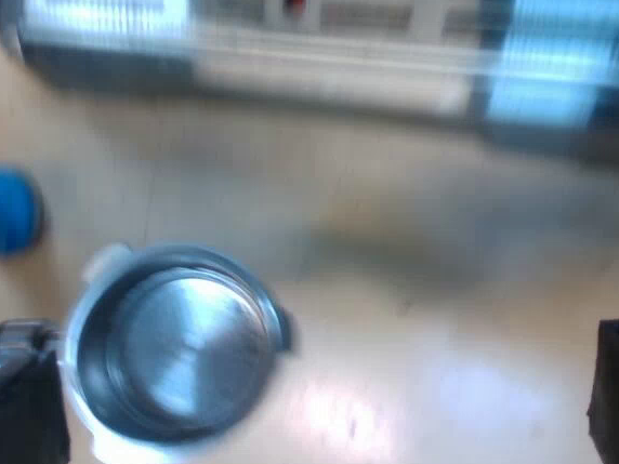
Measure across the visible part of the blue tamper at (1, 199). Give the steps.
Physical size ≈ 5.0 cm
Endpoints: (1, 167), (1, 255)
Size in pixels = 255 - 167 = 88 px
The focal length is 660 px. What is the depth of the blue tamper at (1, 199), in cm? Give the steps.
Depth = focal length × physical size / size in pixels = 660 × 5.0 / 88 = 37.5 cm
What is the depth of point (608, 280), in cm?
27.3
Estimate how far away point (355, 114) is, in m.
0.313
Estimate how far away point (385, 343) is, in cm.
30.6
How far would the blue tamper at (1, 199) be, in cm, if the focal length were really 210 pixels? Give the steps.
Depth = focal length × physical size / size in pixels = 210 × 5.0 / 88 = 11.9 cm
